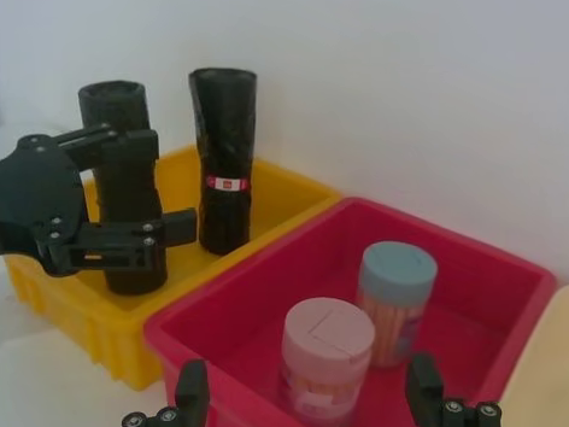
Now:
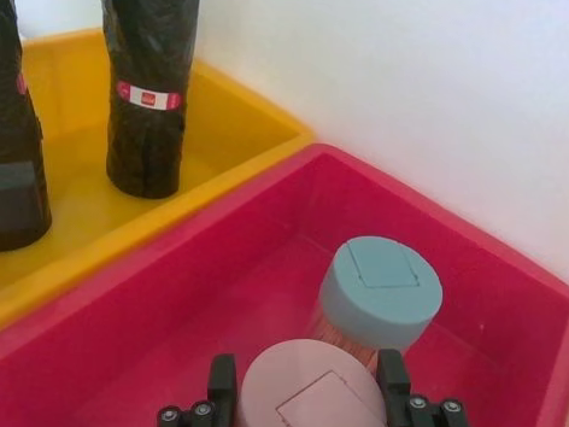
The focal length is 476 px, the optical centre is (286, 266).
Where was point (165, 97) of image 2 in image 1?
[238, 182]
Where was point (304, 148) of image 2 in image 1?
[339, 201]
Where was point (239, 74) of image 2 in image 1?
[283, 163]
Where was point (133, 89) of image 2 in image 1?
[217, 180]
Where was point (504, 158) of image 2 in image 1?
[474, 187]
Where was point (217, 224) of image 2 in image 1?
[282, 251]
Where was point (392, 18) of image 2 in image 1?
[380, 111]
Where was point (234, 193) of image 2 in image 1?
[291, 232]
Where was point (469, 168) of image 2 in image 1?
[452, 198]
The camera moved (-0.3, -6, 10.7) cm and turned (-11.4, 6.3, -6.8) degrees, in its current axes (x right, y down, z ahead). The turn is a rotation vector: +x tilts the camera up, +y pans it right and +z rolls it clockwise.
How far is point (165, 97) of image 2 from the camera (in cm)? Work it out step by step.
Match in image 1: (238, 182)
Lens distortion: small
Corrected for the turn = (238, 182) rotated by (11.4, -6.3, 6.8) degrees = (197, 68)
Shift in x = 197 - 165 = 32 px
Pixels from centre = 197 - 286 = -89 px
Depth = (focal length * move right - pixels from centre * move ahead) / shift = (476 * (-0.3) - (-89) * 10.7) / 32 = (-142.8 - (-952.3)) / 32 = 809.5 / 32 = 25.3 cm
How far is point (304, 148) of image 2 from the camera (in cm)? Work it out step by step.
Match in image 1: (339, 201)
Lens distortion: small
Corrected for the turn = (339, 201) rotated by (11.4, -6.3, 6.8) degrees = (301, 105)
Shift in y = 105 - 148 = -43 px
Pixels from centre = 105 - 266 = -161 px
Depth = (focal length * move down - pixels from centre * move ahead) / shift = (476 * (-6) - (-161) * 10.7) / (-43) = (-2856 - (-1722.7)) / (-43) = -1133.3 / (-43) = 26.4 cm
